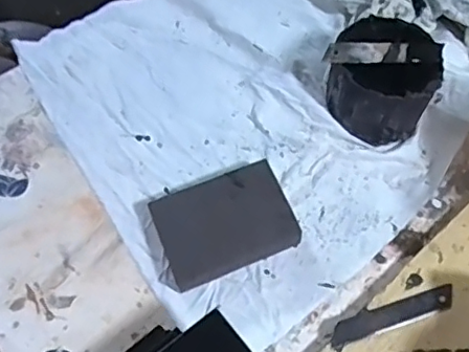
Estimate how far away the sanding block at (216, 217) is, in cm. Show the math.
Opposite edges: (162, 248), (286, 199)
True size ≈ 10.2 cm
Apparent size = √((286 − 162)² + (248 − 199)²) = 133 px
Focal length ≈ 610 px
Distance = focal length × true size / apparent size = 610 × 10.2 / 133 = 46.8 cm
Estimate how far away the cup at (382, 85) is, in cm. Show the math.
Opposite edges: (382, 17), (382, 145)
True size ≈ 10.7 cm
Apparent size = 145 − 17 = 128 px
Distance = focal length × true size / apparent size = 610 × 10.7 / 128 = 51.0 cm
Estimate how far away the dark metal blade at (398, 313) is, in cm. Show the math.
Opposite edges: (331, 337), (452, 291)
True size ≈ 9.5 cm
Apparent size = √((452 − 331)² + (337 − 291)²) = 129 px
Distance = focal length × true size / apparent size = 610 × 9.5 / 129 = 44.9 cm
